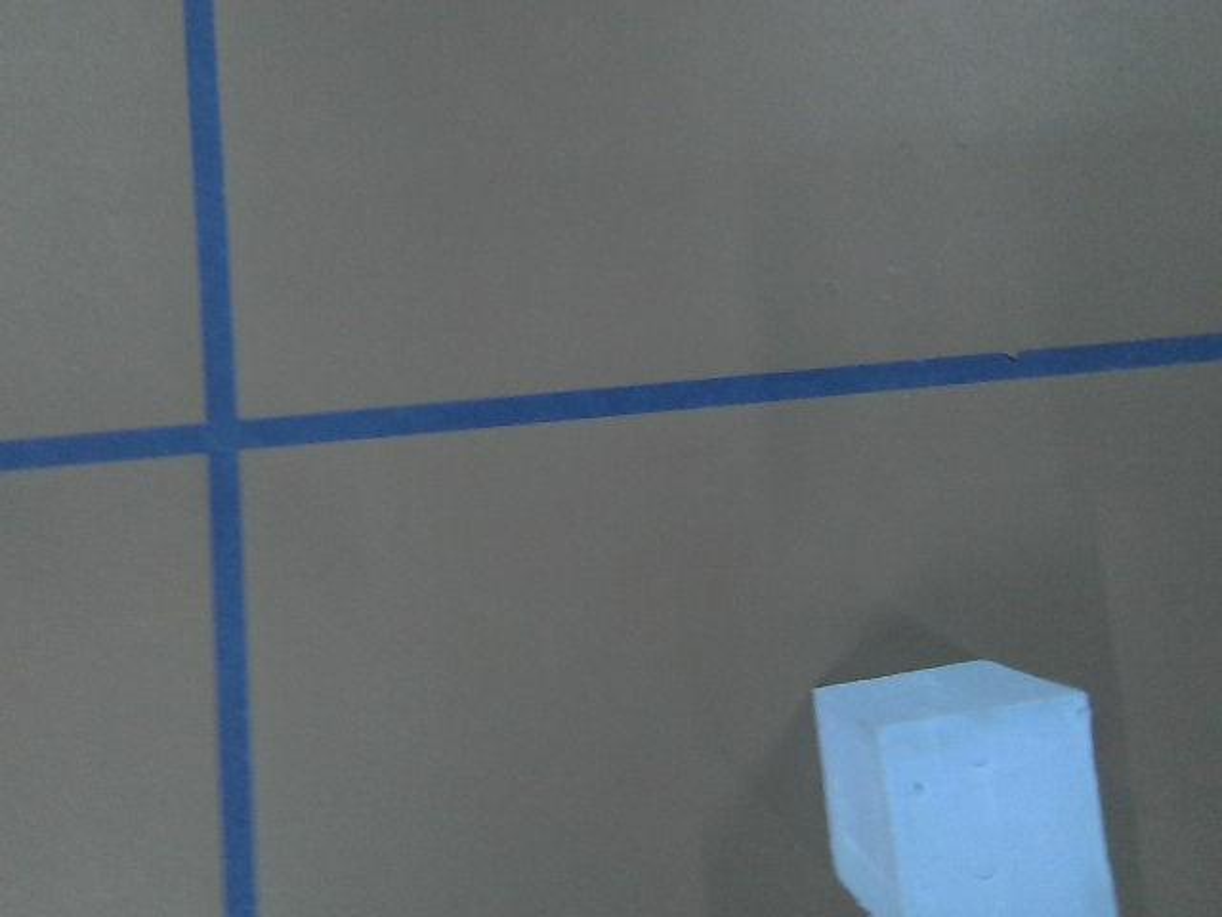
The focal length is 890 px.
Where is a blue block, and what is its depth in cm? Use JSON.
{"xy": [961, 788], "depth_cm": 23.8}
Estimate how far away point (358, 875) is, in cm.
28.3
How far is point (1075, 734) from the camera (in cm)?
24.1
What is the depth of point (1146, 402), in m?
0.31
